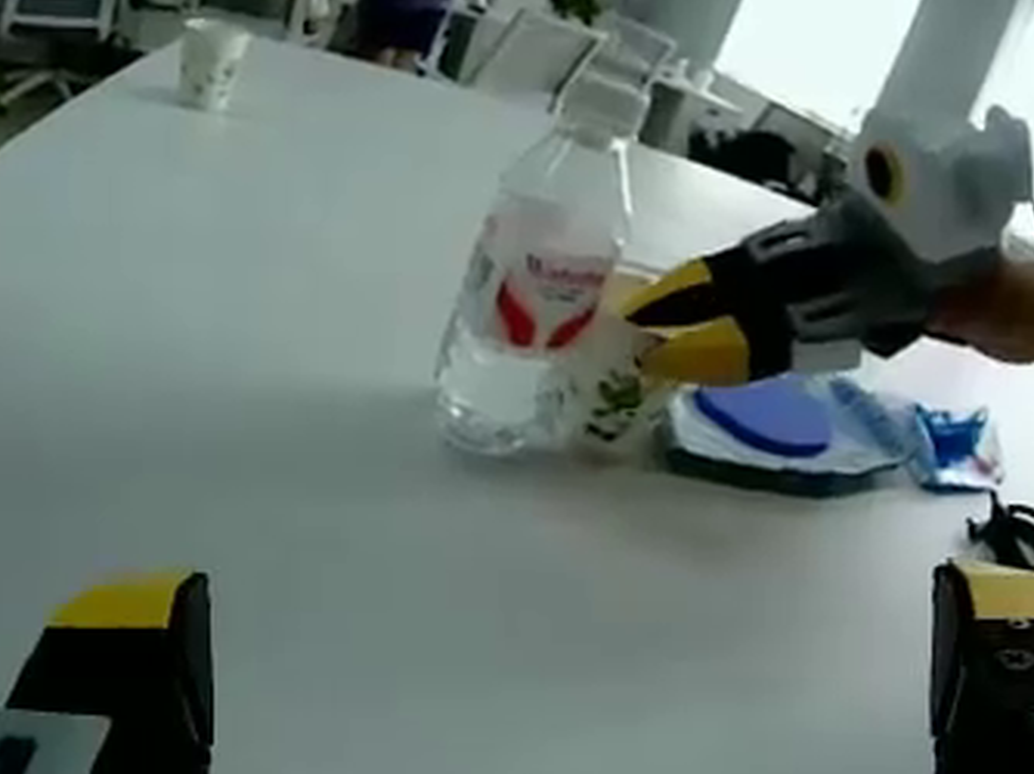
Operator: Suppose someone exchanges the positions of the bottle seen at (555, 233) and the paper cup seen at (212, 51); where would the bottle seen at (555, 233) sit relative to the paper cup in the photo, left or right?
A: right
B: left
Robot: B
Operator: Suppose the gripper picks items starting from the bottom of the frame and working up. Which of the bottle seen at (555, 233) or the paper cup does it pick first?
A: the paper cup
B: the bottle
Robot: B
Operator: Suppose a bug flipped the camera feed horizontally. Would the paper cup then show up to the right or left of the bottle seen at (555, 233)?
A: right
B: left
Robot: A
